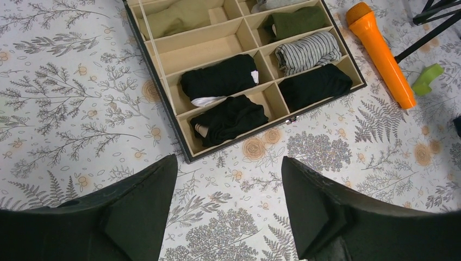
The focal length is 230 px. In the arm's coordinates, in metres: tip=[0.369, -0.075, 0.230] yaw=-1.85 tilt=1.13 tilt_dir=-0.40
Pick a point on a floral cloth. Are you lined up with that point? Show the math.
Floral cloth: at (87, 131)
Spot straight below the gripper: (194, 179)
Error right in the image ~ -0.154 m
Error up in the image ~ 0.063 m
Image right, in the arm's axes = (cos(yaw), sin(yaw)) = (cos(-1.85), sin(-1.85)) = (-0.276, -0.961)
Image up, in the arm's axes = (-sin(yaw), cos(yaw)) = (0.961, -0.276)
Move = error right * image right + error up * image up = -0.154 * (-0.276, -0.961) + 0.063 * (0.961, -0.276) = (0.103, 0.131) m
New position = tip + move = (0.369, -0.075) + (0.103, 0.131) = (0.472, 0.056) m
Distance to move = sqrt(0.103**2 + 0.131**2) = 0.167 m
Lined up (within 0.02 m)? 0.167 >= 0.02, so no
